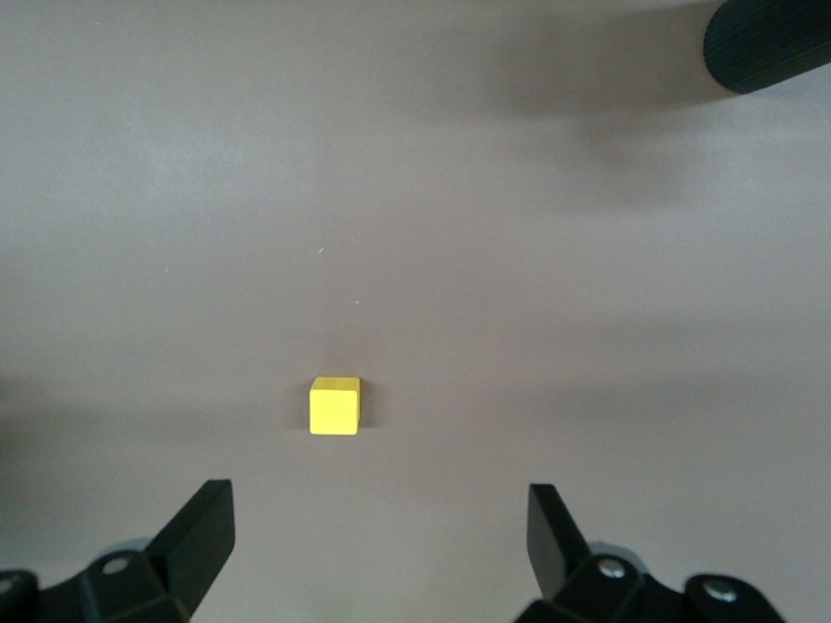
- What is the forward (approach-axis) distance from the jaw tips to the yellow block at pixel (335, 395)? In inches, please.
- 14.1 in
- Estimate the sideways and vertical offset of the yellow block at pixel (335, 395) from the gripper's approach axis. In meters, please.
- 0.073 m left, then 0.068 m down
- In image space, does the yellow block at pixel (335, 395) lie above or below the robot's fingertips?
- above
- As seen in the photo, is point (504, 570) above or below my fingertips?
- below
